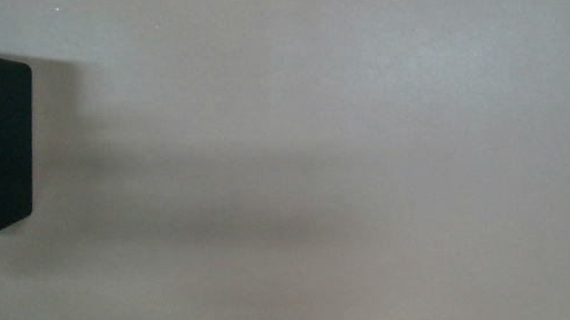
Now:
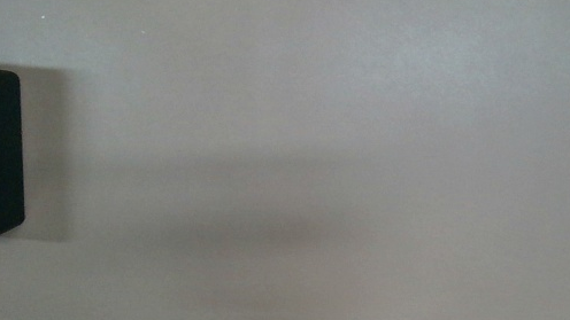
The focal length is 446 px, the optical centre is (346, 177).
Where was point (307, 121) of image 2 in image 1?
[319, 121]
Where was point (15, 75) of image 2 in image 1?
[27, 66]
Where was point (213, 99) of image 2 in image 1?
[225, 96]
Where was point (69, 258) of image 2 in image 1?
[75, 252]
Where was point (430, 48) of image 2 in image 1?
[444, 52]
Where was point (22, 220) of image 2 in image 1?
[29, 213]
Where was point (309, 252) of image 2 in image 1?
[317, 253]
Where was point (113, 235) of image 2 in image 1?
[120, 230]
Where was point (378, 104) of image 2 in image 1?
[391, 107]
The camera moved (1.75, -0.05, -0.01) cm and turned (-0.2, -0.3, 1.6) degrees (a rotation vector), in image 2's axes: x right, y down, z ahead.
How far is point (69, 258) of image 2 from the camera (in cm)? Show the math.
Same point in image 1: (75, 252)
Lens distortion: small
Without the rotation = (75, 252) rotated by (0.2, 0.3, -1.6) degrees = (81, 258)
Parallax in x = 81 − 69 = 12 px
Pixels from centre = 81 − 346 = -265 px
Depth = (focal length × move right − pixels from centre × move ahead) / parallax = (446 × 1.75 − (-265) × (-0.01)) / 12 = (780.5 − 2.65) / 12 = 777.85 / 12 = 64.8 cm
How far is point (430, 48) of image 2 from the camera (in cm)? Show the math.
Same point in image 1: (444, 52)
Lens distortion: small
Without the rotation = (444, 52) rotated by (0.2, 0.3, -1.6) degrees = (443, 47)
Parallax in x = 443 − 430 = 13 px
Pixels from centre = 443 − 346 = 97 px
Depth = (focal length × move right − pixels from centre × move ahead) / parallax = (446 × 1.75 − 97 × (-0.01)) / 13 = (780.5 − (-0.97)) / 13 = 781.47 / 13 = 60.1 cm
